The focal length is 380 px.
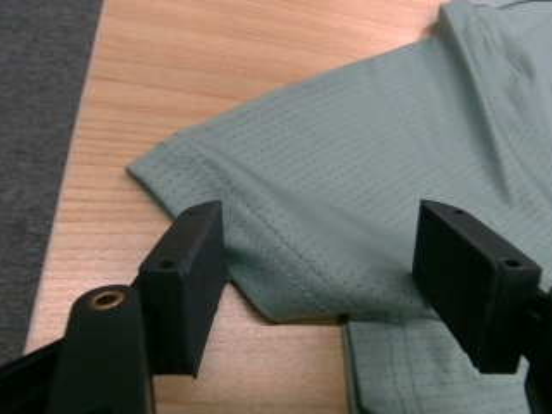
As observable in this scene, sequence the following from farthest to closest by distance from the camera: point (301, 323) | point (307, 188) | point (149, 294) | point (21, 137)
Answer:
point (21, 137), point (307, 188), point (301, 323), point (149, 294)

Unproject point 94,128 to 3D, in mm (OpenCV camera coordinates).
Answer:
(-58, -25, 120)

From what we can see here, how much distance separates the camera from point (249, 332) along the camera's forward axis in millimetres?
104

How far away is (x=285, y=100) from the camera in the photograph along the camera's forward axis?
0.14m

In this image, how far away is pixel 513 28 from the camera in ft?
0.66

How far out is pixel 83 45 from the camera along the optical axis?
892 mm

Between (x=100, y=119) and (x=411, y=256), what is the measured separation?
0.348ft

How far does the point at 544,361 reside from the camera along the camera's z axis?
62 mm

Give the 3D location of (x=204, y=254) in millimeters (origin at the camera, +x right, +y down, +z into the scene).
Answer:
(-15, 10, 77)

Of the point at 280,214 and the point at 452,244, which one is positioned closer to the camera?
the point at 452,244

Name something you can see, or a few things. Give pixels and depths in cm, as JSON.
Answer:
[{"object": "sleeve hem", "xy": [273, 263], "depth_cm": 10.6}]

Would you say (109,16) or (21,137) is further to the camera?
(21,137)

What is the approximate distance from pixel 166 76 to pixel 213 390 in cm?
10.5

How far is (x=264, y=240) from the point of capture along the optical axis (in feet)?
0.34

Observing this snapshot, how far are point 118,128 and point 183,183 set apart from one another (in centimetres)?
3.0

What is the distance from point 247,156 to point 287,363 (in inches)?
2.63

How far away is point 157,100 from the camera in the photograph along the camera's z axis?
0.13 metres

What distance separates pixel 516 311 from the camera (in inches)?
2.64
